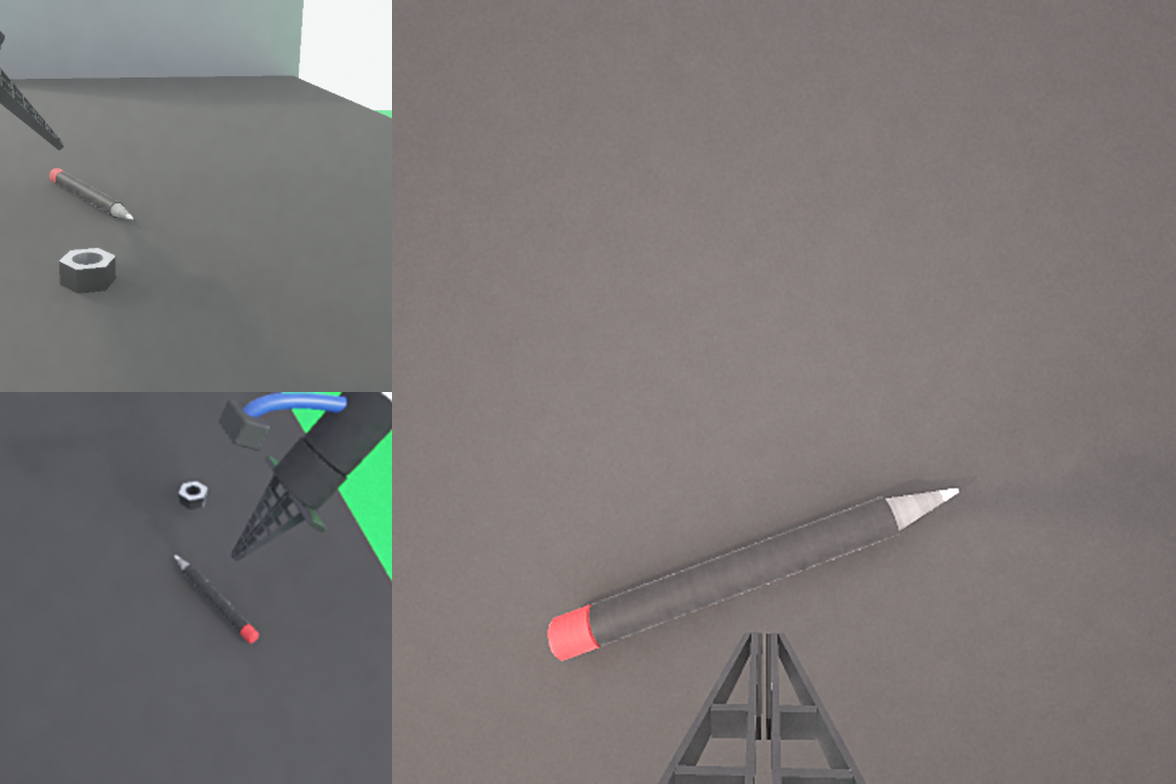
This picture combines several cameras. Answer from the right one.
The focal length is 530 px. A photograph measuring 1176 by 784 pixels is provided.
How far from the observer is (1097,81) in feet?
0.912

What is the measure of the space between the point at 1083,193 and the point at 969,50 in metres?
0.114

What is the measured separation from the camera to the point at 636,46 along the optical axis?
32.1cm

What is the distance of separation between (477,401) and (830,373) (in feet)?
0.498

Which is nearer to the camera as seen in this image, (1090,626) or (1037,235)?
(1090,626)

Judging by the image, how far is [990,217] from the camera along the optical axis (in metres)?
0.245

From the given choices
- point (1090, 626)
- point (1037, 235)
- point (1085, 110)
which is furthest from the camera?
point (1085, 110)

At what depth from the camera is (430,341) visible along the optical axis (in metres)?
0.236

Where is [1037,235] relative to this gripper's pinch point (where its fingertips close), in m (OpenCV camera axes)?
(0.116, -0.129, 0.112)

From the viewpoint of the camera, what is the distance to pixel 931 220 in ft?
0.809

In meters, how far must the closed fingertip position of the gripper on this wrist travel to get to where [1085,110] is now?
0.290

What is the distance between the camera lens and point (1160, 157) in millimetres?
253

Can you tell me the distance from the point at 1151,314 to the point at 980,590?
13.3 cm

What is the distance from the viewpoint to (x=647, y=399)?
8.50 inches

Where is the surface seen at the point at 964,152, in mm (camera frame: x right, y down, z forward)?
(88, -117, 263)

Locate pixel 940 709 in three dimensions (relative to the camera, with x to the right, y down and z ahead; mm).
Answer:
(47, 97, 164)

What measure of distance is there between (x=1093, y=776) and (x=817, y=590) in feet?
0.299

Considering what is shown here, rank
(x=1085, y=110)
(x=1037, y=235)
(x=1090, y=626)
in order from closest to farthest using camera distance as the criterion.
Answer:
(x=1090, y=626) → (x=1037, y=235) → (x=1085, y=110)

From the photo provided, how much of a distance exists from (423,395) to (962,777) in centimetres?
24.7

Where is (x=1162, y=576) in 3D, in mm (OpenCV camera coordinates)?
(121, 59, 177)

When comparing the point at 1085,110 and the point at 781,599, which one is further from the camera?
the point at 1085,110

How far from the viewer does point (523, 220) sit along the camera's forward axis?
265 millimetres

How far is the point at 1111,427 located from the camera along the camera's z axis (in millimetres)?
199
